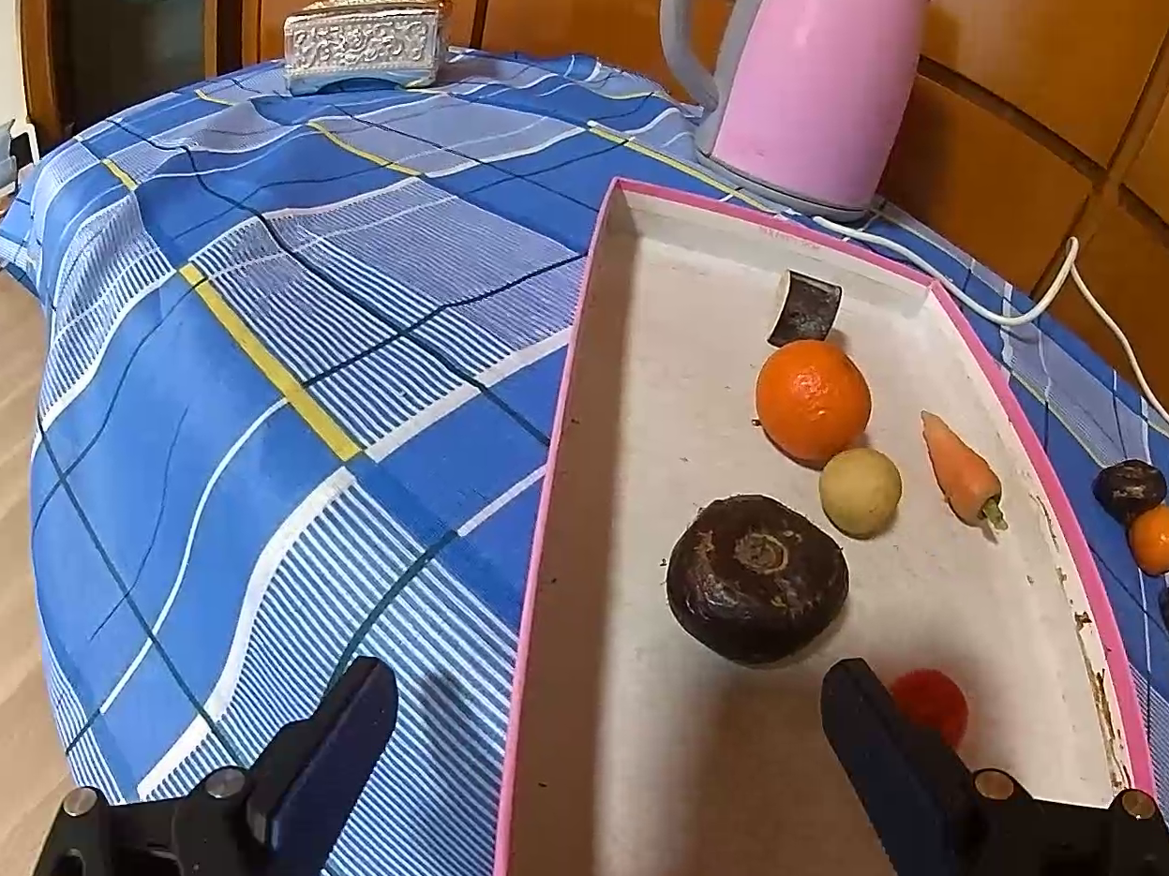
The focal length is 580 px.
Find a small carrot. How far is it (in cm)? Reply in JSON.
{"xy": [974, 491], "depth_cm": 17.8}
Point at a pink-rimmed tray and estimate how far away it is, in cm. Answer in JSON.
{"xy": [693, 854], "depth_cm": 10.6}
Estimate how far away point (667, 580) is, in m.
0.134
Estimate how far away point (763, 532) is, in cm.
13.4
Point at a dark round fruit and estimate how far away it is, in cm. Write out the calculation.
Position in the image: (755, 584)
Opposite edges: (688, 528), (820, 633)
Size in pixels = √((820 − 688)² + (633 − 528)²) = 169 px
Physical size ≈ 4.0 cm
Distance = focal length × physical size / size in pixels = 580 × 4.0 / 169 = 13.7 cm
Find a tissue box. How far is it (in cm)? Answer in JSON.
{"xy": [333, 38], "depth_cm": 38.9}
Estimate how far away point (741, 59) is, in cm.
29.7
